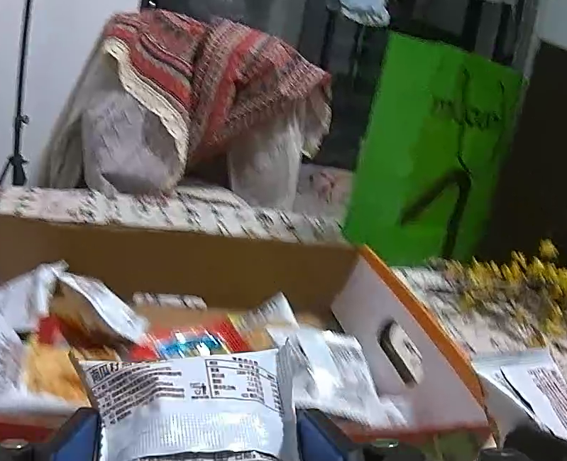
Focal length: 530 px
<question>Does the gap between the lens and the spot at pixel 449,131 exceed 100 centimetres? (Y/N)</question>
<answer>N</answer>
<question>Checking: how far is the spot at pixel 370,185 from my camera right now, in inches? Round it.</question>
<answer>26 inches</answer>
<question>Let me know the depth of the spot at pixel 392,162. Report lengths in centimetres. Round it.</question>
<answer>62 centimetres</answer>
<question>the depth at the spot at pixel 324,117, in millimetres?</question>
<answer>1303 millimetres</answer>
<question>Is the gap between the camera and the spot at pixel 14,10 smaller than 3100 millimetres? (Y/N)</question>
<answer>Y</answer>
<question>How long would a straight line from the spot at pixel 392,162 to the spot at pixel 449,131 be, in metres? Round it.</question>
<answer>0.08 metres</answer>
